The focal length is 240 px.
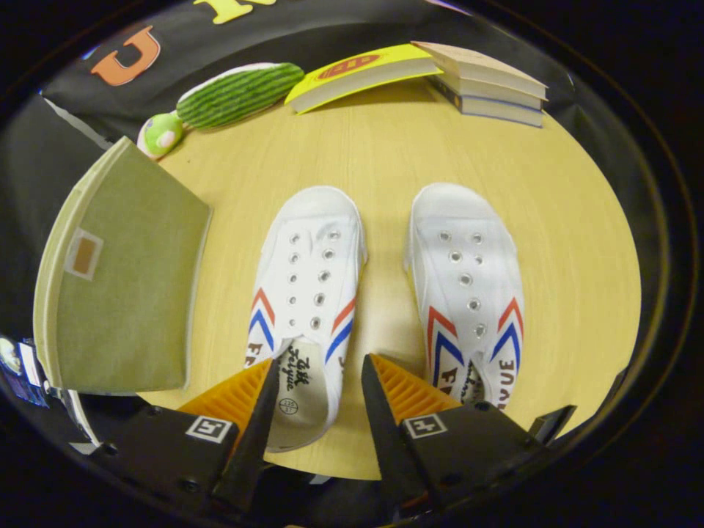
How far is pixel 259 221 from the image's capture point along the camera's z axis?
23.5 cm

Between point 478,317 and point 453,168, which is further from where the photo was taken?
point 453,168

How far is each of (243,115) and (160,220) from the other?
0.36m

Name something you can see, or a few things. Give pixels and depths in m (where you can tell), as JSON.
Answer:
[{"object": "storage box", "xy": [124, 286], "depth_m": 0.128}, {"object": "yellow book", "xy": [358, 73]}, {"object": "green plush toy", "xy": [227, 98], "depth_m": 0.292}, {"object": "wooden table", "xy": [383, 158], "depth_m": 0.249}]

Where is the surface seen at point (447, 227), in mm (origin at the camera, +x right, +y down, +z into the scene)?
(71, -30, 163)

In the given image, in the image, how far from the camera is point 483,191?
21.3 centimetres

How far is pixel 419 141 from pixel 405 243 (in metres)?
0.18

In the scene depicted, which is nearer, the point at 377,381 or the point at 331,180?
the point at 377,381

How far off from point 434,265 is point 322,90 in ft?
1.20

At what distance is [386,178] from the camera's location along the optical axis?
0.23 meters

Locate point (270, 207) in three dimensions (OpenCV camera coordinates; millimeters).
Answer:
(-87, -71, 240)

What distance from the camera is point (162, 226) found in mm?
177

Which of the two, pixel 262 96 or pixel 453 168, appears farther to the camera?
pixel 262 96

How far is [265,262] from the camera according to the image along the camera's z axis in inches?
7.16

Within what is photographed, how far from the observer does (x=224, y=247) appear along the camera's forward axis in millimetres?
230

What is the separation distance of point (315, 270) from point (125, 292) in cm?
17.1

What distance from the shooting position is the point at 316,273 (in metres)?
0.17

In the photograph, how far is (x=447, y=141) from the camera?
25.1cm
